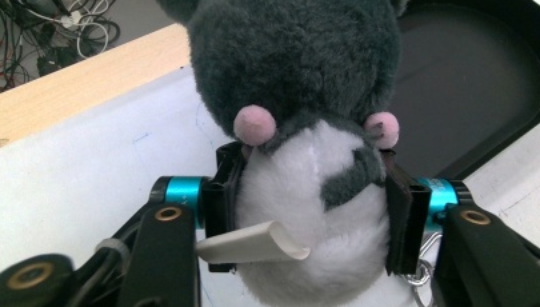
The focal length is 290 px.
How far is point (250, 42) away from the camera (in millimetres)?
81

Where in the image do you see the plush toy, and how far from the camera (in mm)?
[306,124], 86 mm

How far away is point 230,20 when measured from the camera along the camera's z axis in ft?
0.268

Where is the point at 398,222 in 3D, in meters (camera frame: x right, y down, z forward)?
(0.036, 0.019, 0.080)

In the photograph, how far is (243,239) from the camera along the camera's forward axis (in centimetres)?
7.0

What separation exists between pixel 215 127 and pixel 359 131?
16.4 centimetres

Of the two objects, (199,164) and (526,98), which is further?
(526,98)

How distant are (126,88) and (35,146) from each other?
0.086m

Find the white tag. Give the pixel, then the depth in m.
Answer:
(255,243), 0.070 m

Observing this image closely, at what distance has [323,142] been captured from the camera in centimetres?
8.4

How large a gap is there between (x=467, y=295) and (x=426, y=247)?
0.505 ft

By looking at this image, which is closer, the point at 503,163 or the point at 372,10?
the point at 372,10

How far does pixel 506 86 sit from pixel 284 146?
0.274 m

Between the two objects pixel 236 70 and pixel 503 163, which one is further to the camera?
pixel 503 163

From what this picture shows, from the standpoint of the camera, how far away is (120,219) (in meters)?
0.206

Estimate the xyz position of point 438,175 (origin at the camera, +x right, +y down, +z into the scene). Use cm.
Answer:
(12.9, 1.7, 21.9)

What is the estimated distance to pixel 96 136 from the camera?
231mm

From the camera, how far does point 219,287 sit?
19.0 centimetres

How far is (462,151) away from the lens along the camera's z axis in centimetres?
22.9
